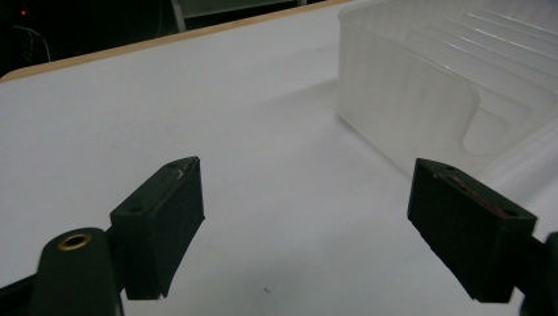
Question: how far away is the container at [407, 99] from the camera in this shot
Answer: Approximately 18.8 centimetres.

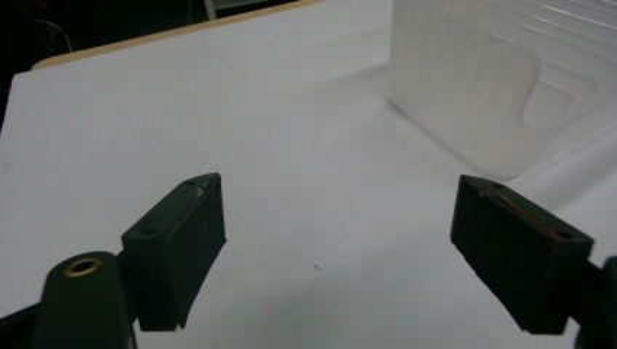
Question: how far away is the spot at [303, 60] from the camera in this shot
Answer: Approximately 34.3 centimetres.

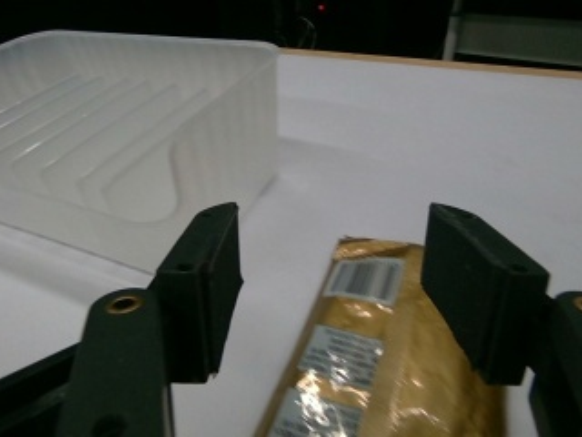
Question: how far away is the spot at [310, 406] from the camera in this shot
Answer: Approximately 15.2 centimetres.

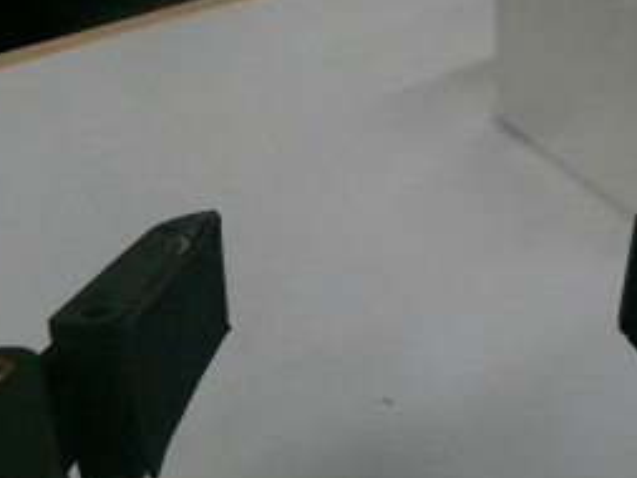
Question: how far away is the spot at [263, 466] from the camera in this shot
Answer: Approximately 18.0 centimetres.

